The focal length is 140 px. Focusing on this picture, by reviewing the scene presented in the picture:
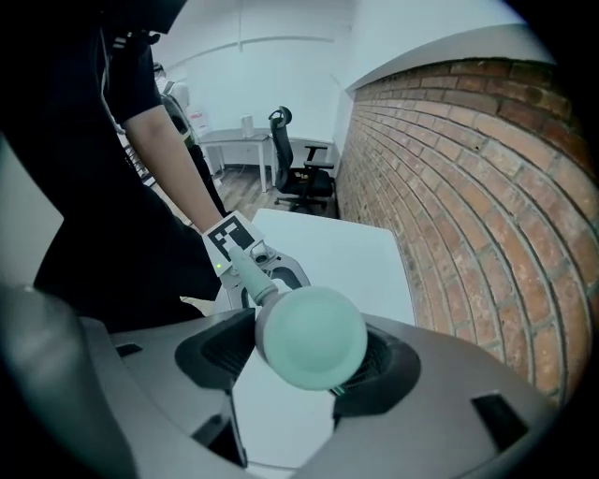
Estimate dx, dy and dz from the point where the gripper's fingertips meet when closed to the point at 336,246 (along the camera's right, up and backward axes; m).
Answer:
(0.149, 0.041, -0.381)

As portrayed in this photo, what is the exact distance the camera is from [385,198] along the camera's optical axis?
0.638 meters

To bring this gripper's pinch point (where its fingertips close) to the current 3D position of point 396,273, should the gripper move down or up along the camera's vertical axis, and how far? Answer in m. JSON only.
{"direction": "down", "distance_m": 0.053}

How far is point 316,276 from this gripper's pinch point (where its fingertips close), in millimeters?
319

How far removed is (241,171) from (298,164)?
1093 millimetres

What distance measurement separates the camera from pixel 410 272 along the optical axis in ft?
1.320

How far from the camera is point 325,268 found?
43.3cm

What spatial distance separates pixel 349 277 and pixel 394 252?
23.7cm

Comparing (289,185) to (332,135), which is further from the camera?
(332,135)

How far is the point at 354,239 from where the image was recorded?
1.684 ft

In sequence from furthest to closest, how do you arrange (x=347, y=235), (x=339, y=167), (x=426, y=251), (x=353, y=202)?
(x=339, y=167)
(x=353, y=202)
(x=347, y=235)
(x=426, y=251)

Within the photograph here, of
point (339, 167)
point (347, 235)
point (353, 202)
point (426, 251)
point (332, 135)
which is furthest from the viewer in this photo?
point (339, 167)

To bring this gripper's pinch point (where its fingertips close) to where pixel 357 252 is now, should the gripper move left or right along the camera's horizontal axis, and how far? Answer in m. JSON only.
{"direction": "right", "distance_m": 0.222}

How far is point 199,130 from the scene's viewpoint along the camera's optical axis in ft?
5.345

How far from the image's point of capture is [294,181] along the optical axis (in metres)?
1.354

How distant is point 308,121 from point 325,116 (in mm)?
241

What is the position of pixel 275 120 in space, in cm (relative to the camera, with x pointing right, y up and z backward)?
(-16.3, 96.9, -89.7)

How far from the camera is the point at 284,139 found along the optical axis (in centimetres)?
108.2

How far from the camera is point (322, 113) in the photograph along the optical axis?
1500 mm

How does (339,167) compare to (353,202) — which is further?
(339,167)

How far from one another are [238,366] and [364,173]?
3.966 ft

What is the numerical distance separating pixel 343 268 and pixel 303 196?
102.6 cm

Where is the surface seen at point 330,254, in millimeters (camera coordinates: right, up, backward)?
(116, -40, -464)

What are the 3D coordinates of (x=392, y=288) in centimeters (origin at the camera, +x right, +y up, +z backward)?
(31.2, -14.7, -39.4)

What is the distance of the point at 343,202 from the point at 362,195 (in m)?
0.559

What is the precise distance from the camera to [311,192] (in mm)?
1304

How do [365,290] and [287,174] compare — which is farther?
[287,174]
